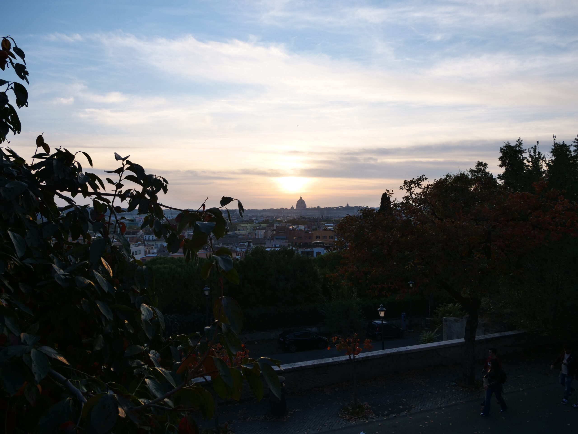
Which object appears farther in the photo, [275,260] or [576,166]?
[275,260]

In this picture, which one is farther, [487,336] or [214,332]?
[487,336]

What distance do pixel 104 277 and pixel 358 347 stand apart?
9.67 meters

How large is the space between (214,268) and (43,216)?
1564mm

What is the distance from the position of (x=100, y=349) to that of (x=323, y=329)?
90.7 feet

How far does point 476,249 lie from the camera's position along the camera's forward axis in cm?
1160

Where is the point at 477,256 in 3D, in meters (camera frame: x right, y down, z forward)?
(5.11, 1.08, 11.45)

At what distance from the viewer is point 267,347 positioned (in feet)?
86.8

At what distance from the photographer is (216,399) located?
973cm

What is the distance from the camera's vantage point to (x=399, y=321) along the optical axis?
31.6 m

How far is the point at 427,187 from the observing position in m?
12.5

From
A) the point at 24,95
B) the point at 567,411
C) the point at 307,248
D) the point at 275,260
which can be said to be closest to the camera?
the point at 24,95

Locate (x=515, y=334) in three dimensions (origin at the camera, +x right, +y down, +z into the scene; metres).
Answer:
(7.43, 3.85, 13.87)

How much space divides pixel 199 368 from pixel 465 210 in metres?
11.2

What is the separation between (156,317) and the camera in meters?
2.98

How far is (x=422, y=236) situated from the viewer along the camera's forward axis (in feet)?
36.2

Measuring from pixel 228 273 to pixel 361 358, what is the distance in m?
10.5

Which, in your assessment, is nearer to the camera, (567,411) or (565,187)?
(567,411)

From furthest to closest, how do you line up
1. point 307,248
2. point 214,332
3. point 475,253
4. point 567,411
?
1. point 307,248
2. point 475,253
3. point 567,411
4. point 214,332

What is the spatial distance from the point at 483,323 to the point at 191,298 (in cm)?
1819

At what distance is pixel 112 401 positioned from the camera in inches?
66.7

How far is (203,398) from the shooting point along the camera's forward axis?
2023 mm

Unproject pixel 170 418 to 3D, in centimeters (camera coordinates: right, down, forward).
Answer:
(-65, 110, 230)
